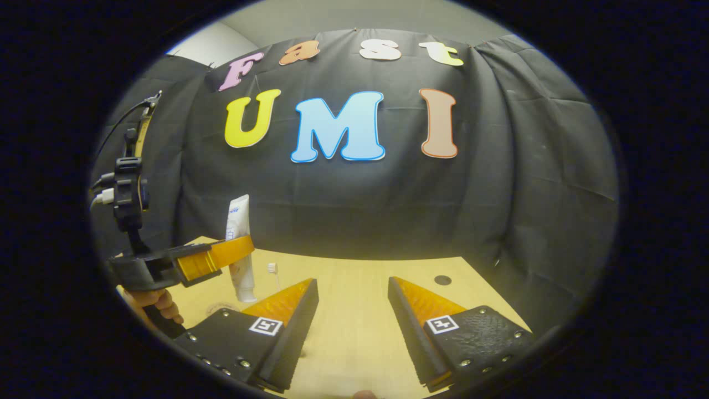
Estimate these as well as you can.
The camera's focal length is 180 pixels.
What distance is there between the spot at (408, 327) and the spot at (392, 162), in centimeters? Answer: 55.0
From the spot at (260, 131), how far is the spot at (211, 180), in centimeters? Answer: 36.4
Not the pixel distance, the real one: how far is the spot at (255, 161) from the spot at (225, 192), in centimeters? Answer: 22.8
